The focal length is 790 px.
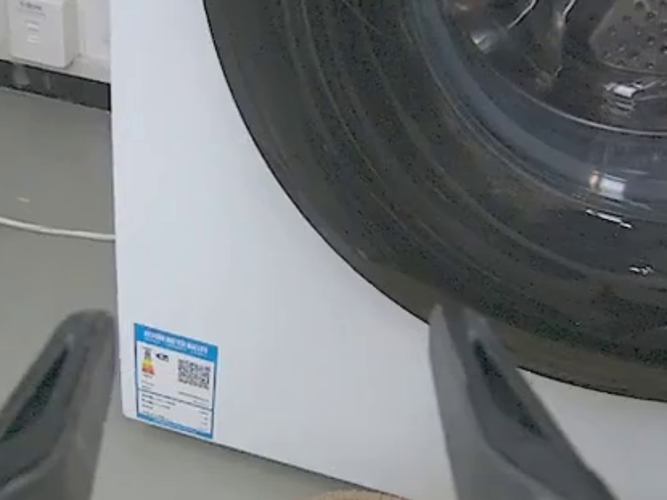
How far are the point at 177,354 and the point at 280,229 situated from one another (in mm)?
152

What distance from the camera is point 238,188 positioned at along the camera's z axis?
0.491 metres

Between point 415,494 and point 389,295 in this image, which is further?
point 415,494

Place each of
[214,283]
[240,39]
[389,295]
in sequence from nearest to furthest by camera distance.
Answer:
[240,39] < [389,295] < [214,283]

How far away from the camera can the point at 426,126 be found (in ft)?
1.417

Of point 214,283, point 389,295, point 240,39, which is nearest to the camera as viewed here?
point 240,39

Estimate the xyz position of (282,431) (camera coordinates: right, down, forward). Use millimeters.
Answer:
(-41, 143, 608)

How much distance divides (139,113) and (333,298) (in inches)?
6.71

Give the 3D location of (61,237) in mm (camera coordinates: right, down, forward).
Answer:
(-311, -13, 886)

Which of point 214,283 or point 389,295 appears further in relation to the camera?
point 214,283

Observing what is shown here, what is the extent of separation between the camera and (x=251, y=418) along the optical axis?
0.608 metres

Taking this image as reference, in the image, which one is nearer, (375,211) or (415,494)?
(375,211)

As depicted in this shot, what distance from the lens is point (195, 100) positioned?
18.20 inches

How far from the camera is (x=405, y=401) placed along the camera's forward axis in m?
0.558

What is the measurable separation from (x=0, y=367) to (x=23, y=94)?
579 mm

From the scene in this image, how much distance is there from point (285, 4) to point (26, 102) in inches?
34.03

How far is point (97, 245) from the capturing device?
881 mm

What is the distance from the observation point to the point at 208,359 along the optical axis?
58.3 centimetres

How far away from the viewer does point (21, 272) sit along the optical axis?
2.707ft

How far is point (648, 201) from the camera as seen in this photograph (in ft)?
1.477

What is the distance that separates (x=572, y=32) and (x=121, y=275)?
336 millimetres

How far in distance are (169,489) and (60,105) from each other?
707 millimetres

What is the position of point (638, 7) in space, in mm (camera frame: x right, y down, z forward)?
(158, -126, 421)
